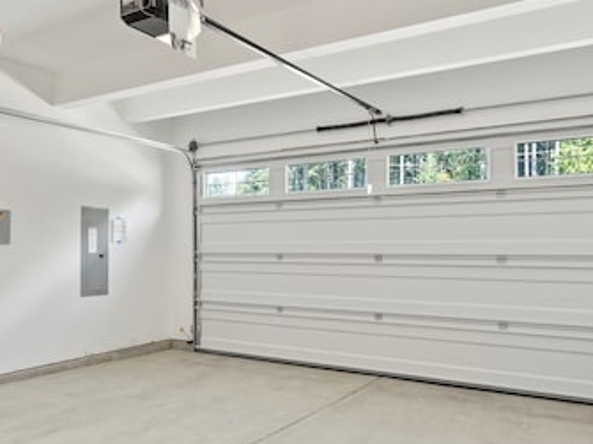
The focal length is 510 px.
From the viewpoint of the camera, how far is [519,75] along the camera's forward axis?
4.99 metres

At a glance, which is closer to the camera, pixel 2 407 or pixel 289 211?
pixel 2 407

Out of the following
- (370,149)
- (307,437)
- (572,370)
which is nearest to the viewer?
(307,437)

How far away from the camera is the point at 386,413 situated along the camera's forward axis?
4.12m

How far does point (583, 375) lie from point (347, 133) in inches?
129

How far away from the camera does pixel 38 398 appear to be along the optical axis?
432 centimetres

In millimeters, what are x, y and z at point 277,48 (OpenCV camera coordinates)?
(-152, -1249, 3865)

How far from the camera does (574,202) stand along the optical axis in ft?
15.5

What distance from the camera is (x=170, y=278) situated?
6997mm

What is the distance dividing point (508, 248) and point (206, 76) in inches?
125

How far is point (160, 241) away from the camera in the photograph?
6.94 meters

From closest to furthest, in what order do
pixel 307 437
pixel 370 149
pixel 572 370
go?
pixel 307 437 → pixel 572 370 → pixel 370 149

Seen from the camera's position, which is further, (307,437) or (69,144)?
(69,144)

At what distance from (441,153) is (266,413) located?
3.11 m

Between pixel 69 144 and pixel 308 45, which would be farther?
pixel 69 144

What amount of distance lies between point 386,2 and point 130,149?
13.5ft

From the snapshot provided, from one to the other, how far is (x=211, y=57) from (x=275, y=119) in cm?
198

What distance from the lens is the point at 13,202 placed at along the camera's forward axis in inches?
203

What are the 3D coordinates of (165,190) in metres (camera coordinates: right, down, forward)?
(-1.81, -0.42, 7.05)

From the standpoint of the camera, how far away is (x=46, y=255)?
5433 millimetres

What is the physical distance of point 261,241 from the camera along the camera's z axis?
6.30 meters

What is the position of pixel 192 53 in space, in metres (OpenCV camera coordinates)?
(-0.57, -0.90, 2.85)

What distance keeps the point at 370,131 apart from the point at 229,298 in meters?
2.67
